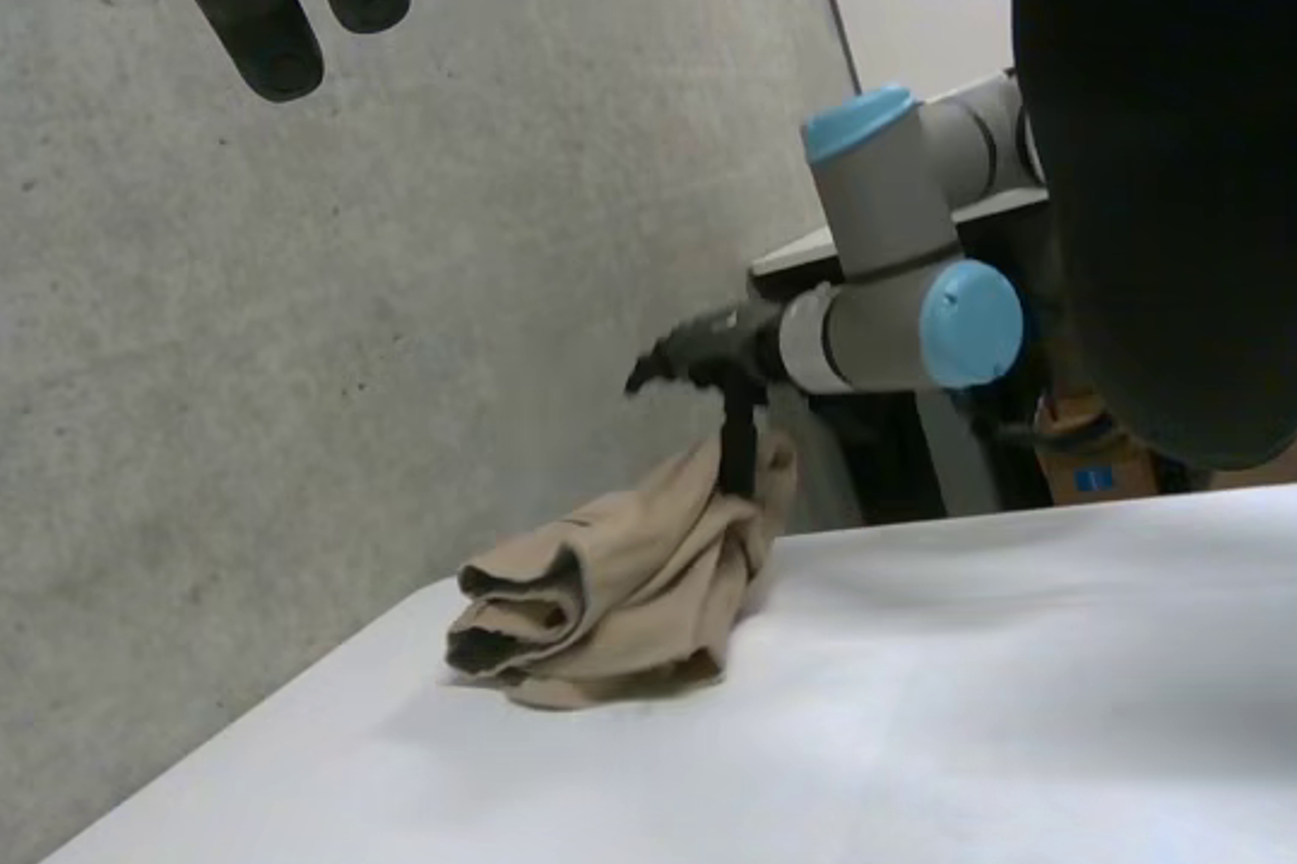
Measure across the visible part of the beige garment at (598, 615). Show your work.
True size: about 24.8 cm
Opposite edges: (481, 683), (789, 505)
Size in pixels = sqrt((789 - 481)^2 + (683 - 505)^2) = 356 px
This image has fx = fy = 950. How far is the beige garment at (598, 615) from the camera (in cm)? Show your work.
Distance from the camera = focal length * true size / size in pixels = 950 * 24.8 / 356 = 66.2 cm
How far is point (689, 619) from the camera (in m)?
0.588
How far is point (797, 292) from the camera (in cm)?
192.5
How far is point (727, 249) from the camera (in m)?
1.746
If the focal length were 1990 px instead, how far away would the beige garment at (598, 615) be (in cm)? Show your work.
Distance from the camera = focal length * true size / size in pixels = 1990 * 24.8 / 356 = 138.6 cm
